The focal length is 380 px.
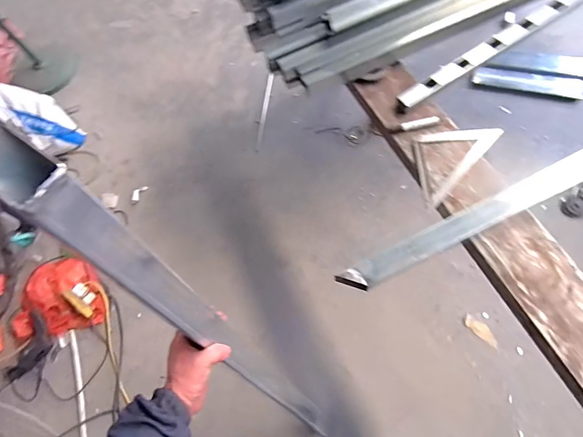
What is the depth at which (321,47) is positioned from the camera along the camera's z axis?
108.3 cm

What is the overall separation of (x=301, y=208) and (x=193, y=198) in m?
0.537

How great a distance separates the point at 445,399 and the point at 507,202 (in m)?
0.870

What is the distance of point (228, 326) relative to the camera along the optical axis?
4.811 ft

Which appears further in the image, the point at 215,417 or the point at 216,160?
the point at 216,160

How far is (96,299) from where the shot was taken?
163.9cm

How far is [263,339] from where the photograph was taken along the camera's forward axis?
1.489 metres

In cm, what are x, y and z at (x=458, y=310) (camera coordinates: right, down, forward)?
(64.8, 35.7, 146.7)

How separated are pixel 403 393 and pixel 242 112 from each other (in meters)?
1.594

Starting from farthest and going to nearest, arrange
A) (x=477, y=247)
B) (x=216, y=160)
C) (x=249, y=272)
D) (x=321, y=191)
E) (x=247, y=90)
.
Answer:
(x=247, y=90), (x=216, y=160), (x=321, y=191), (x=249, y=272), (x=477, y=247)

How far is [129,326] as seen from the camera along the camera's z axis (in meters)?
1.620

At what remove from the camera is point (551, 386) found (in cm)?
128.4

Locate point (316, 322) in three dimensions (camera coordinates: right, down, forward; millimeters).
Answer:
(101, 417, 1514)

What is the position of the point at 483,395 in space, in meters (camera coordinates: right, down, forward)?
(0.673, 0.621, 1.326)

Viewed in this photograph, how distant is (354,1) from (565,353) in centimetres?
98.6

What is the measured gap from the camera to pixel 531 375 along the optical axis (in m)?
1.320

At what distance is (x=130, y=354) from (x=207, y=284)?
0.475 metres

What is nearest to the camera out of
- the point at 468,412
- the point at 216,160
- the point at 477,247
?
the point at 477,247

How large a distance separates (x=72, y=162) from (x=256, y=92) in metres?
1.103

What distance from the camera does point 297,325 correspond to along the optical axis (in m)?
1.512

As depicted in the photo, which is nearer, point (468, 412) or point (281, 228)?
point (468, 412)

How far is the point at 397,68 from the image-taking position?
1.081m
